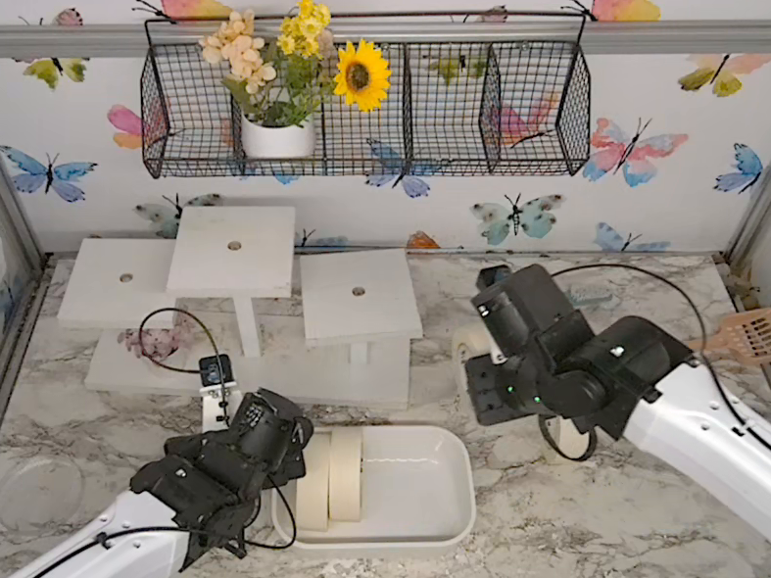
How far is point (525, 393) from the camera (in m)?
0.633
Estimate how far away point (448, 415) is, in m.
1.043
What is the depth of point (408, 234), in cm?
125.5
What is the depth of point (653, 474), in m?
0.984
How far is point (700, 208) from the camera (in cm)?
120.2
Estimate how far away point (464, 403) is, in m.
1.058
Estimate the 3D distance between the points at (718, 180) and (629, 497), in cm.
53.6
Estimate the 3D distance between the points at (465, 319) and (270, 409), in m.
0.579
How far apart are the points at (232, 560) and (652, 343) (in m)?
0.587
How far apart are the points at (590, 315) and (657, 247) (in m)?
0.224
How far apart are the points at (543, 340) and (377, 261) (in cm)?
45.9
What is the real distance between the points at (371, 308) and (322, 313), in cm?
6.4
